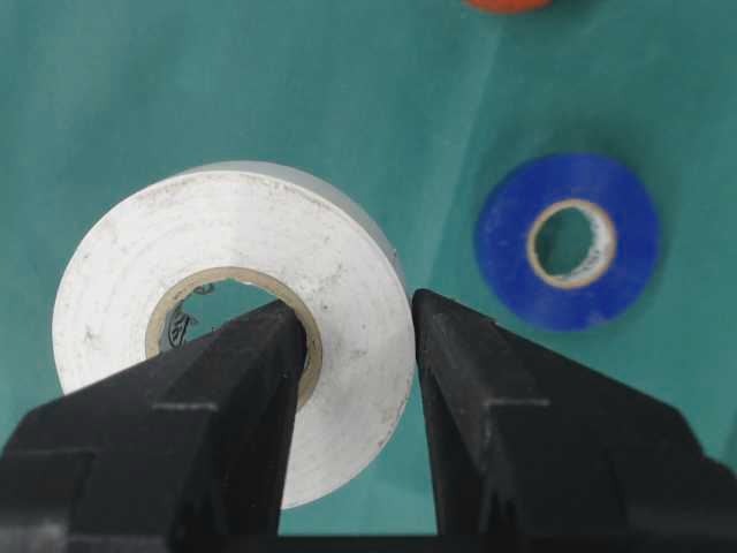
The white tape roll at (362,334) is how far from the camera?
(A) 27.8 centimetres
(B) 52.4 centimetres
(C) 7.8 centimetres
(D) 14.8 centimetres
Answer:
D
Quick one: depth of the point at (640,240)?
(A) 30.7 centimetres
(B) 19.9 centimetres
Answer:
A
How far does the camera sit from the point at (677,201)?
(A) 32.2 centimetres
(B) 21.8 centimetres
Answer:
A
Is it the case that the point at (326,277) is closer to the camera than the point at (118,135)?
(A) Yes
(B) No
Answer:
A
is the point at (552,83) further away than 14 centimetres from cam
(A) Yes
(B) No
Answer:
A
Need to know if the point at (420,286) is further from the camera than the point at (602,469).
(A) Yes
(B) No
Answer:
A
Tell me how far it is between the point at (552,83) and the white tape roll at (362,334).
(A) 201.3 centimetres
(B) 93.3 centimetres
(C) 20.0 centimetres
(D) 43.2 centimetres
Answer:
C
